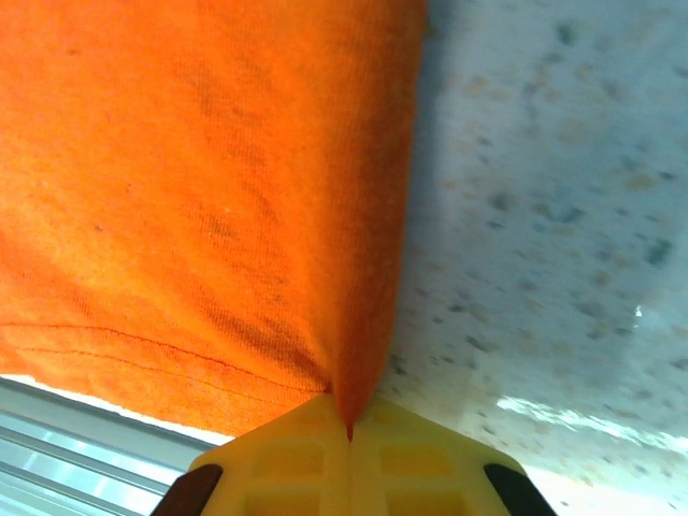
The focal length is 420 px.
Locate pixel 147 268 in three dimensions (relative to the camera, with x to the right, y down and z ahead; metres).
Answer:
(-0.044, 0.001, 0.093)

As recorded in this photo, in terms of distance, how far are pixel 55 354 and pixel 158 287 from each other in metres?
0.051

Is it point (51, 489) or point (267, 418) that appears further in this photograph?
point (51, 489)

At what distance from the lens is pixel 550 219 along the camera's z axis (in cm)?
6.4

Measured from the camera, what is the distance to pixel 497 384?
0.266ft

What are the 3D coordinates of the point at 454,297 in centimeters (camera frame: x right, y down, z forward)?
(1.9, 0.6, 7.5)

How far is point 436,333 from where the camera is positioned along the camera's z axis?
80mm

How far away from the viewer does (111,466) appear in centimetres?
15.3

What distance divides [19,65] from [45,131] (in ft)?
0.040

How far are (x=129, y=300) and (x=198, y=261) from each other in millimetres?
27

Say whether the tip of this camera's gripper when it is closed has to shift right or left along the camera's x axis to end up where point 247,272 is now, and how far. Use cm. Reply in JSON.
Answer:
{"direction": "left", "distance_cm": 2.1}

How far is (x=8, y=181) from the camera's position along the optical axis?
3.71 inches

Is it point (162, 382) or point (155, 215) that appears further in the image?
point (162, 382)

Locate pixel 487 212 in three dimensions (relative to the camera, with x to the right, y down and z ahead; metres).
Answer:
(0.022, -0.008, 0.066)

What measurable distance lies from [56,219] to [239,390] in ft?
0.190

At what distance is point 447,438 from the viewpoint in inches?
2.78

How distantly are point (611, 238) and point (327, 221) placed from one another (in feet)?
0.143

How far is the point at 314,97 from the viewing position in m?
0.062

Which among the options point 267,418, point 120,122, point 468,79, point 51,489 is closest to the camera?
point 468,79

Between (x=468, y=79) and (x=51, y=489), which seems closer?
(x=468, y=79)

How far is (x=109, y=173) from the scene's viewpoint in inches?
3.34

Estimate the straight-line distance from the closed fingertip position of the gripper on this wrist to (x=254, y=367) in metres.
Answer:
0.025

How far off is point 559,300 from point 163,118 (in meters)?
0.076

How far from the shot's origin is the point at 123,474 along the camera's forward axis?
154 millimetres

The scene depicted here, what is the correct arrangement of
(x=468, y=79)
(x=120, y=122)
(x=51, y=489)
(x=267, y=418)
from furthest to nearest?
(x=51, y=489), (x=267, y=418), (x=120, y=122), (x=468, y=79)

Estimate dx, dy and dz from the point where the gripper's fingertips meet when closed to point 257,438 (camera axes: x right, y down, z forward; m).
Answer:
(-0.016, -0.005, -0.022)

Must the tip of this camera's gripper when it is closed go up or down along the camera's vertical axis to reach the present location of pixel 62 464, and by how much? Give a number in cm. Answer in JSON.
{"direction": "down", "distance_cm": 4.6}
